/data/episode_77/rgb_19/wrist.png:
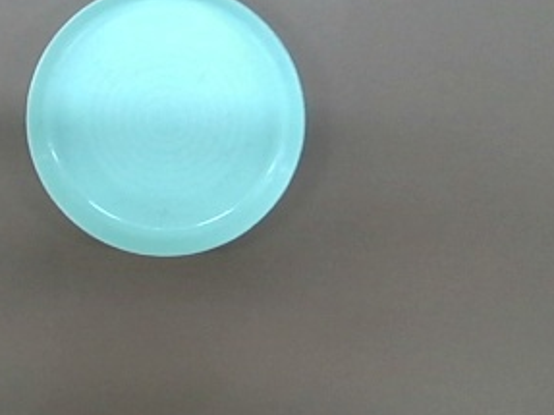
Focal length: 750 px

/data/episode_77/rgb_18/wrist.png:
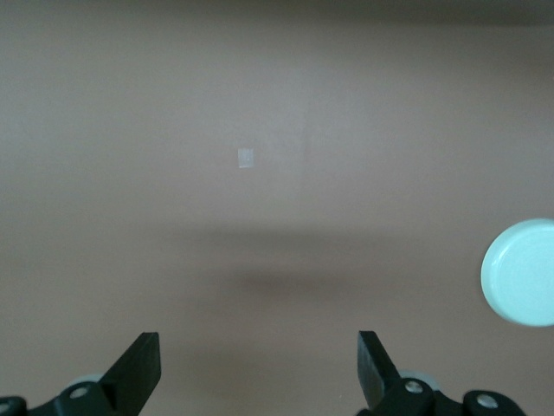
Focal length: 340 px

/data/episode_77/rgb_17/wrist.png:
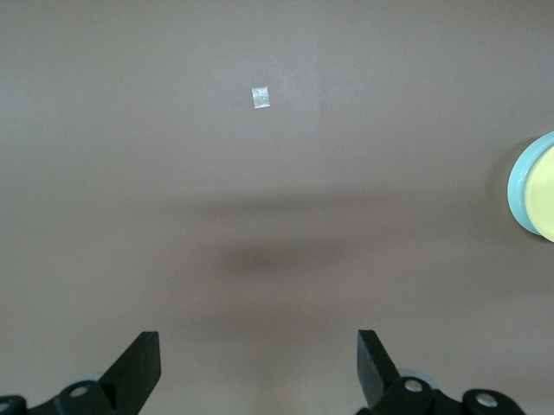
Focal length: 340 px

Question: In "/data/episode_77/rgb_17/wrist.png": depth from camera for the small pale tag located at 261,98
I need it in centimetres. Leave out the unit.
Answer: 51.9

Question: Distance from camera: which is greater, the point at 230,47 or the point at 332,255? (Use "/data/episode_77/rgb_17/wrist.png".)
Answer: point at 332,255

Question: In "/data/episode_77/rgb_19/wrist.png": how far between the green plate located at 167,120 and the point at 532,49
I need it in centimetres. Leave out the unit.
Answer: 25.2

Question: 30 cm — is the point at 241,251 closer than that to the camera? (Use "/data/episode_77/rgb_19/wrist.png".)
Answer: No

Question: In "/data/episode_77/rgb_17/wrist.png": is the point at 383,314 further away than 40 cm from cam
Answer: Yes

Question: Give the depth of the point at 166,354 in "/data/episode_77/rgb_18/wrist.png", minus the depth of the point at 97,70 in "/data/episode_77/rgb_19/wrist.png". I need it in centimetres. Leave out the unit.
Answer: 9.2

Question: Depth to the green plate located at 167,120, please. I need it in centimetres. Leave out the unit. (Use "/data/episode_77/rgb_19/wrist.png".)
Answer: 50.3

